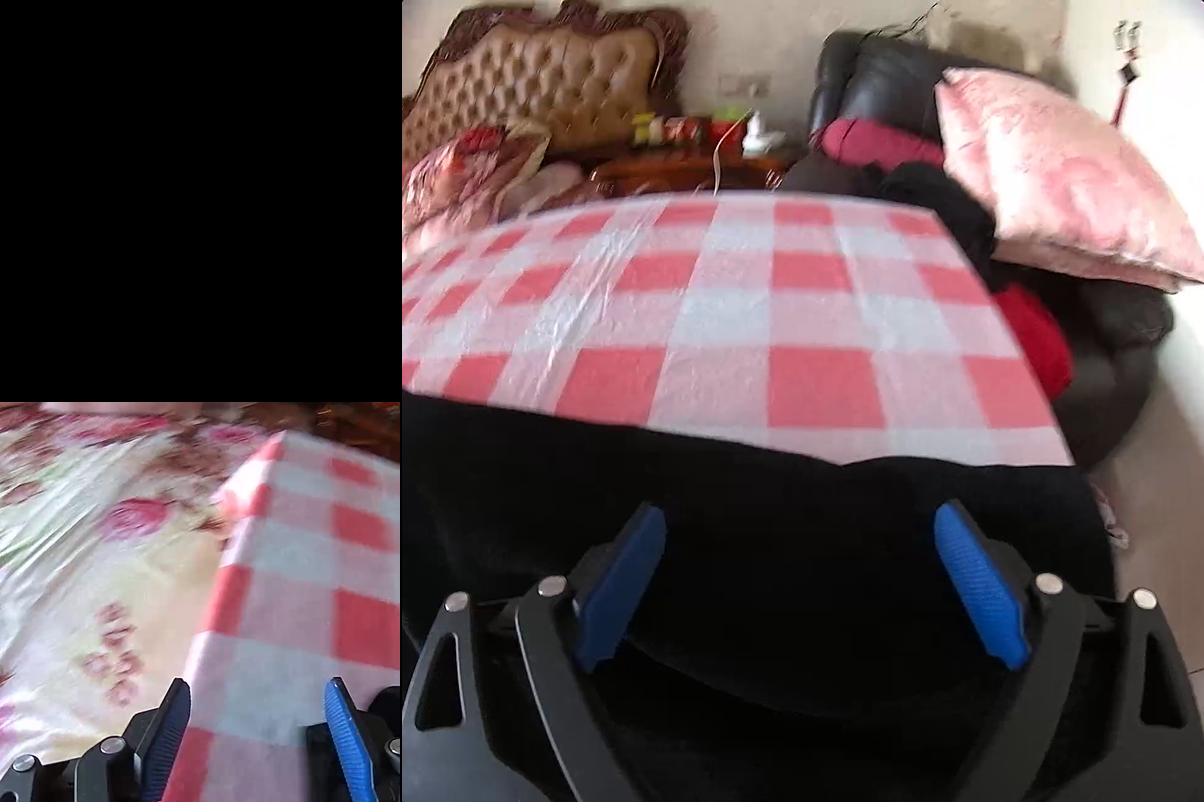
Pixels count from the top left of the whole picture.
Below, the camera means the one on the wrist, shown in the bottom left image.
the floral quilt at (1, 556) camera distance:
51.1 cm.
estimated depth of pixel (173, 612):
44.5 cm.
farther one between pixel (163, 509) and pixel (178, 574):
Pixel (163, 509).
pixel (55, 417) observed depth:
96.5 cm.
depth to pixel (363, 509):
26.3 cm.
